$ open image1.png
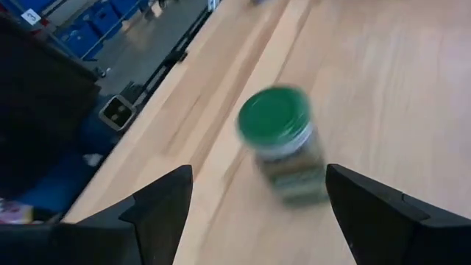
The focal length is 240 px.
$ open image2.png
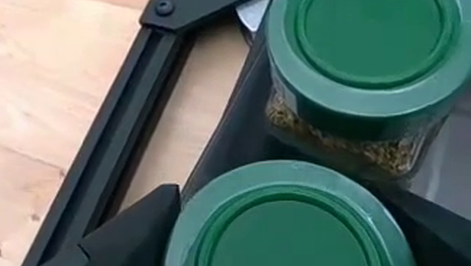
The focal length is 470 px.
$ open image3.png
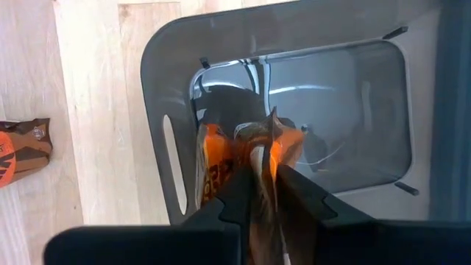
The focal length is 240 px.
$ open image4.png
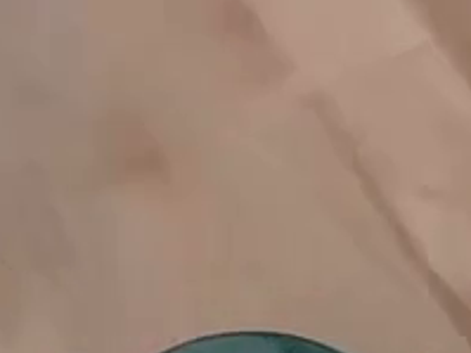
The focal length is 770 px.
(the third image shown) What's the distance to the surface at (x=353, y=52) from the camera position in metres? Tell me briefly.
Close to 0.189 m.
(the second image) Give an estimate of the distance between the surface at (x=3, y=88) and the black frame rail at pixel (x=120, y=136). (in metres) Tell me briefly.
I get 0.089 m.
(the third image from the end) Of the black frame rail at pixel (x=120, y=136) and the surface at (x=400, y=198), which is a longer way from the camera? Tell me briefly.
It's the black frame rail at pixel (x=120, y=136).
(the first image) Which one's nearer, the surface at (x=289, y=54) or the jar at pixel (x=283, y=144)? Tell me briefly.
The jar at pixel (x=283, y=144) sits closer.
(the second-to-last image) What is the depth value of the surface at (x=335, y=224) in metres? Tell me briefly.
Estimated at 0.057 m.
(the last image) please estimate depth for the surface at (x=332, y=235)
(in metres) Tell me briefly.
The camera is 0.213 m from the surface at (x=332, y=235).
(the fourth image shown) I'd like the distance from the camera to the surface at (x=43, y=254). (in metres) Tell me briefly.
It's 0.199 m away.
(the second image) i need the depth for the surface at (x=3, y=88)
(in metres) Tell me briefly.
Somewhere near 0.247 m.
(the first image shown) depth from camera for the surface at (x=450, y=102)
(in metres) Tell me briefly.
0.205 m or so.
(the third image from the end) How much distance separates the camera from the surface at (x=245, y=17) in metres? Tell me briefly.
Its depth is about 0.216 m.
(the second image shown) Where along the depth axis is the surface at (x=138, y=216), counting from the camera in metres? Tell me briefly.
I'd say 0.084 m.
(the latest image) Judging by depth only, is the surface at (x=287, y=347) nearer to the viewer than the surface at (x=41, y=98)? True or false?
True.
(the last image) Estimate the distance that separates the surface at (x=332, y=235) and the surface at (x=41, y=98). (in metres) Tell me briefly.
Close to 0.091 m.
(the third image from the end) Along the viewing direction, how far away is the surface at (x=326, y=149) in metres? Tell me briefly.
Estimated at 0.112 m.
